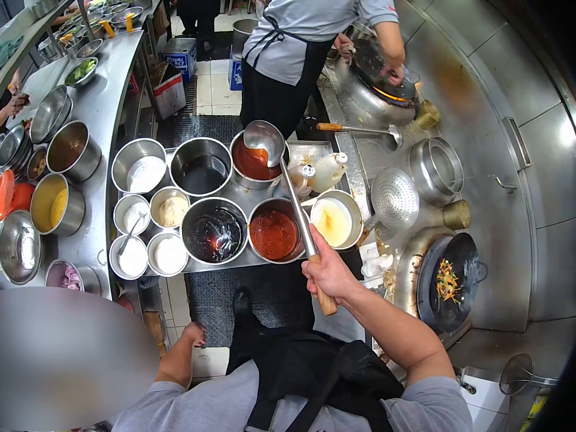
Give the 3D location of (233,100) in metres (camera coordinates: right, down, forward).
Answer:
(-0.436, -0.984, 1.646)

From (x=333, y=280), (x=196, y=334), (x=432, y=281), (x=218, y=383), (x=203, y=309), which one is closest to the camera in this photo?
(x=218, y=383)

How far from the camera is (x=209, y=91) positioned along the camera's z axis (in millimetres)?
1598

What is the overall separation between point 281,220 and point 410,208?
1.908ft

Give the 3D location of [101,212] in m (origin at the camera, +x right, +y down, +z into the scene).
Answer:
(-0.530, -0.012, 0.468)

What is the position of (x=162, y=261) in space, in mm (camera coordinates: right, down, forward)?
(-350, 129, 541)

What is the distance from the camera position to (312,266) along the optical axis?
0.38m

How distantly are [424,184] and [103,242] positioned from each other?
137.5cm

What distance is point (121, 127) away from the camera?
81.1cm

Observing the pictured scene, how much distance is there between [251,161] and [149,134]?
1033 mm

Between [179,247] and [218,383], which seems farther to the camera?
[179,247]

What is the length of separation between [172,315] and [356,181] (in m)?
1.33

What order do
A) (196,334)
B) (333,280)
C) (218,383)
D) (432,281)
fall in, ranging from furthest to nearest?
(432,281) > (196,334) > (333,280) > (218,383)

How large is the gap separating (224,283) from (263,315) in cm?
32.9

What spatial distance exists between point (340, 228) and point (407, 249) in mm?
431

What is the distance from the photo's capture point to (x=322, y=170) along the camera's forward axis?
1.971 ft

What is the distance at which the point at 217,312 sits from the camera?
128.6 centimetres

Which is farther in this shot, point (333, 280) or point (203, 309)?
point (203, 309)

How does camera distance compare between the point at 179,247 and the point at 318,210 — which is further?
the point at 318,210

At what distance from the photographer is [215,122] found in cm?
156.1

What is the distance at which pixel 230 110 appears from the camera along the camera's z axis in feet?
5.20

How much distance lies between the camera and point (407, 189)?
34.38 inches

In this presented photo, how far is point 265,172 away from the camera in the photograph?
2.117 ft
